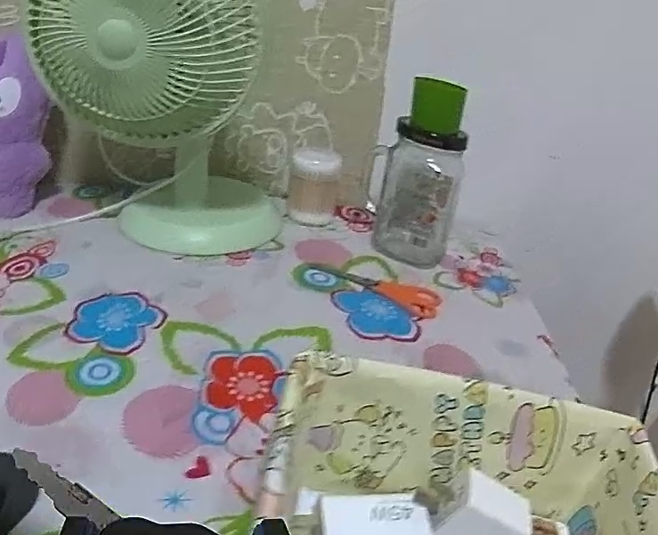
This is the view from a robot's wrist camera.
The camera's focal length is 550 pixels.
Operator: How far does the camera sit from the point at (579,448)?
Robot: About 10 inches.
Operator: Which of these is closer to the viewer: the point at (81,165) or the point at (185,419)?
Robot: The point at (185,419) is in front.
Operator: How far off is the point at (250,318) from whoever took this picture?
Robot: Around 17 inches.
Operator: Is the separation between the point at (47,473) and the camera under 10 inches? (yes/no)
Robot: Yes.
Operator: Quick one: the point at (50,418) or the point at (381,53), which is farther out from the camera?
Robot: I think the point at (381,53).
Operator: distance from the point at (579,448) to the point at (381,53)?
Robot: Roughly 19 inches.
